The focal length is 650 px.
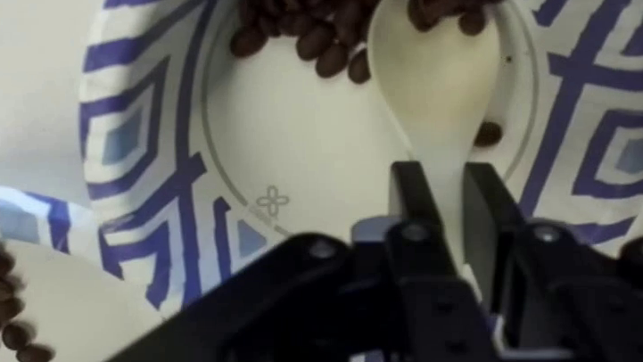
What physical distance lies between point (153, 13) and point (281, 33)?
0.044 meters

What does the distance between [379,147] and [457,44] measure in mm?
36

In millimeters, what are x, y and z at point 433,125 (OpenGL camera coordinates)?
(30, 15, -177)

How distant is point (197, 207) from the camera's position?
175mm

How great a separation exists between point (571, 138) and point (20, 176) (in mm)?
160

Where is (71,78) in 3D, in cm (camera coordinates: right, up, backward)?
(-7.1, 2.9, -18.6)

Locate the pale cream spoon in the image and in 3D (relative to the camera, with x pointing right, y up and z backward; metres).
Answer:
[435,71], at (0.031, 0.030, -0.177)

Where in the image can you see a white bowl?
[134, 63]

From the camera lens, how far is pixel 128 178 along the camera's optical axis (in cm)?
16.0

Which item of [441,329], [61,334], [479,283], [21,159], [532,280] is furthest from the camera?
[61,334]

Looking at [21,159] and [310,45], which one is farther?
[21,159]

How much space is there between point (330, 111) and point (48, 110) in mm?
82

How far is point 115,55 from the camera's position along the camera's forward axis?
0.455 feet

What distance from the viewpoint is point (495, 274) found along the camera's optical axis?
0.457 feet

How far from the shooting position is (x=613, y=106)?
172 millimetres

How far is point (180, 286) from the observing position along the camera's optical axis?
0.172 m

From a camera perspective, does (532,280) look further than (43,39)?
No

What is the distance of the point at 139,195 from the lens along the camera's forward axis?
0.536ft

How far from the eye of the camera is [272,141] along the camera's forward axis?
181 millimetres
